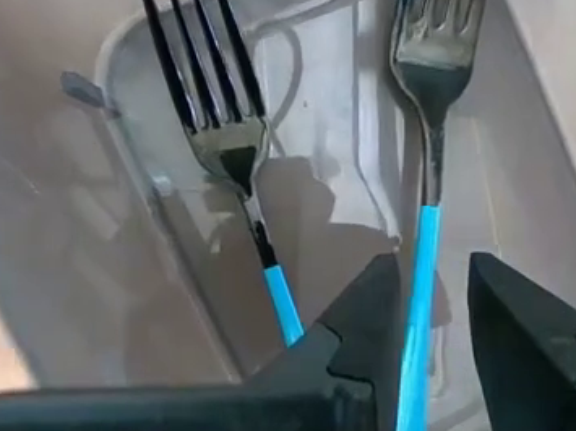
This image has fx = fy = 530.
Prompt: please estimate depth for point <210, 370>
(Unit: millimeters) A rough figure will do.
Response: 155

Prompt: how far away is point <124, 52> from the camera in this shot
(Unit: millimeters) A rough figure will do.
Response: 153

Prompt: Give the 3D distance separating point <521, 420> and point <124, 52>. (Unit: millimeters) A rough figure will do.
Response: 135

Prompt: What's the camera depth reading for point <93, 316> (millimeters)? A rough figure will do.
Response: 153

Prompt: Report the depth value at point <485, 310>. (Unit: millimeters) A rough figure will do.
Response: 86

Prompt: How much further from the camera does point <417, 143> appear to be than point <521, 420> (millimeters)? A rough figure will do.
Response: 82

